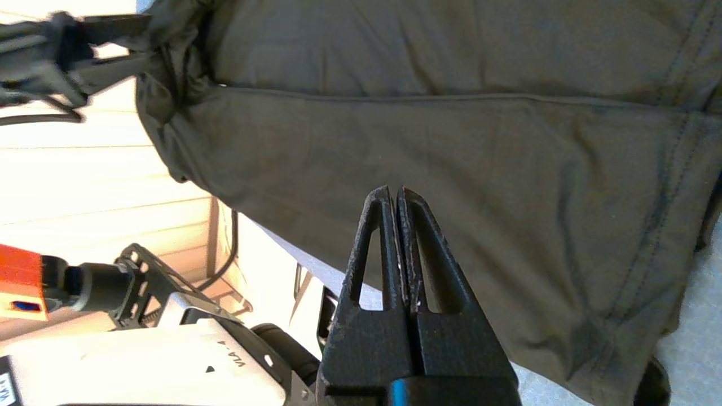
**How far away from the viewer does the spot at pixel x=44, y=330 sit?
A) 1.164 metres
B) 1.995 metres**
A

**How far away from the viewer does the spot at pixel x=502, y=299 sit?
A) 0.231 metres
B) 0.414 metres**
A

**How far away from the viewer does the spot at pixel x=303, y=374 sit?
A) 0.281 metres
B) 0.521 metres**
B

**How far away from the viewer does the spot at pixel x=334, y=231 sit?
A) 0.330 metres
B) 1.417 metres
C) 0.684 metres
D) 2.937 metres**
A

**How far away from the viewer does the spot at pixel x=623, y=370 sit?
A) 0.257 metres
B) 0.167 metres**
B

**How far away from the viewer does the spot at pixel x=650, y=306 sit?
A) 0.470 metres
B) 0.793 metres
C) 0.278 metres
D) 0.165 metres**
D

